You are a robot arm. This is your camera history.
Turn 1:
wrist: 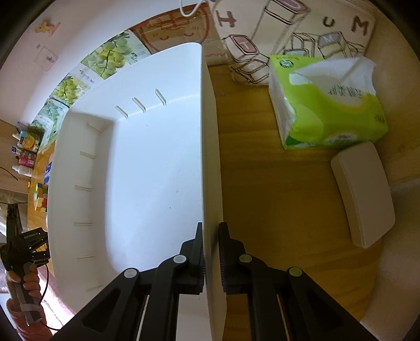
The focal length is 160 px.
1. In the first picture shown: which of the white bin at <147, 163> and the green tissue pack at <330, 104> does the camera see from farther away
The white bin.
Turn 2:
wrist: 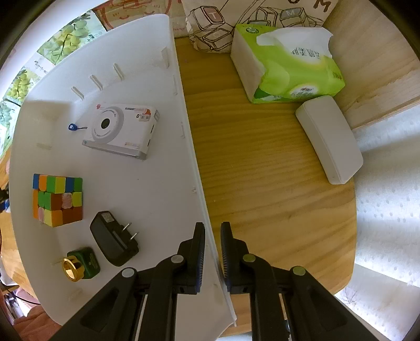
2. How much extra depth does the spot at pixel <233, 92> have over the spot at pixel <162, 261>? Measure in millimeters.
Around 102 mm.
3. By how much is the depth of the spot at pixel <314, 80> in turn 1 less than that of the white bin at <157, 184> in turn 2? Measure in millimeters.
67 mm.
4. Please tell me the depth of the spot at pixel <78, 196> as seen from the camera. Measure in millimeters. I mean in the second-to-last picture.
Around 200 mm.
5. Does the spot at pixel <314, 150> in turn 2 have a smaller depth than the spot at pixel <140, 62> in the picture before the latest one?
No.
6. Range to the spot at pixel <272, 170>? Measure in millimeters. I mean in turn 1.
Around 169 mm.
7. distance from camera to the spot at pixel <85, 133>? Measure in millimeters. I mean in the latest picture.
Around 145 mm.
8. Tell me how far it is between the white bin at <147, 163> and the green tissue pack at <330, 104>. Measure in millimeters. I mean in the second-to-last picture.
Around 221 mm.
